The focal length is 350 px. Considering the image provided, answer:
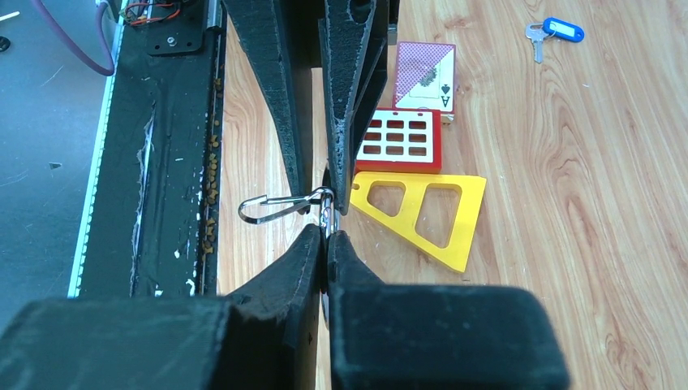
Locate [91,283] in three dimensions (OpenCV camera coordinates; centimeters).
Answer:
(-24.9, 9.0, 34.5)

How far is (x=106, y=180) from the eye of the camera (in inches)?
14.87

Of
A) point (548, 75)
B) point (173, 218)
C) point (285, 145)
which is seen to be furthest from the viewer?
point (548, 75)

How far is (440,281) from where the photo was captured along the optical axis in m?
0.329

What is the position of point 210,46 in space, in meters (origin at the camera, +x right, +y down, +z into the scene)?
(-0.160, -0.180, 0.427)

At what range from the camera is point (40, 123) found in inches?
15.99

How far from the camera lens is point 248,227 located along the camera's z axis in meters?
0.357

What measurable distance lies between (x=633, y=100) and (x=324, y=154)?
0.340m

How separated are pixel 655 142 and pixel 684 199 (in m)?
0.063

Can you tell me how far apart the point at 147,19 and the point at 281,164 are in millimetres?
273

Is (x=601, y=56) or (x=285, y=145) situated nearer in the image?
(x=285, y=145)

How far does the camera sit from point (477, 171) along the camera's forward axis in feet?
1.181

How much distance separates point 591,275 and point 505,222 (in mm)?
90

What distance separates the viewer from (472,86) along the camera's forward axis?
1.282ft

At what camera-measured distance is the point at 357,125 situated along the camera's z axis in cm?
16.6

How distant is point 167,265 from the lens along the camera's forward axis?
0.349 m

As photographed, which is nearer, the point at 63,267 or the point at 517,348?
the point at 517,348

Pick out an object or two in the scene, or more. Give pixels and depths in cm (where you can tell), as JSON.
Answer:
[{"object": "thin silver wire keyring", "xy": [327, 210]}, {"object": "blue-headed key", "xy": [561, 30], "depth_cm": 39.9}]
